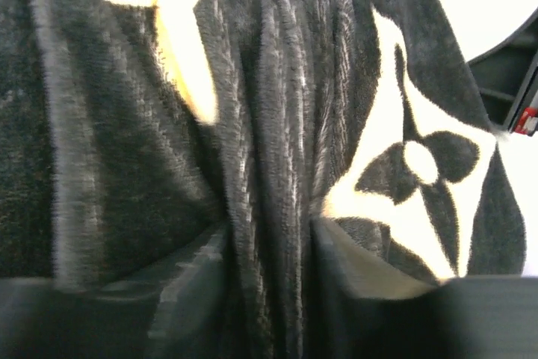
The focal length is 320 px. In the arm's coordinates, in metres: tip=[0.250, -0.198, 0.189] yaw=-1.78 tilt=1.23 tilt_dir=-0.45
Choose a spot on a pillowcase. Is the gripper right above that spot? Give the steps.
Pillowcase: pixel (270, 224)
Going straight down, the gripper lands at: (276, 224)
Offset right in the image ~ -0.026 m
Offset up in the image ~ -0.008 m
Image right, in the arm's axes = (cos(yaw), sin(yaw)) = (cos(-1.78), sin(-1.78)) = (-0.208, -0.978)
Image up, in the arm's axes = (-sin(yaw), cos(yaw)) = (0.978, -0.208)
Move = offset right * image right + offset up * image up = -0.026 * (-0.208, -0.978) + (-0.008) * (0.978, -0.208) = (-0.002, 0.027) m
New position = tip + move = (0.250, -0.198) + (-0.002, 0.027) = (0.248, -0.171) m
Distance to move = sqrt((-0.002)**2 + 0.027**2) = 0.027 m
Lined up (within 0.02 m)? 0.027 >= 0.02, so no
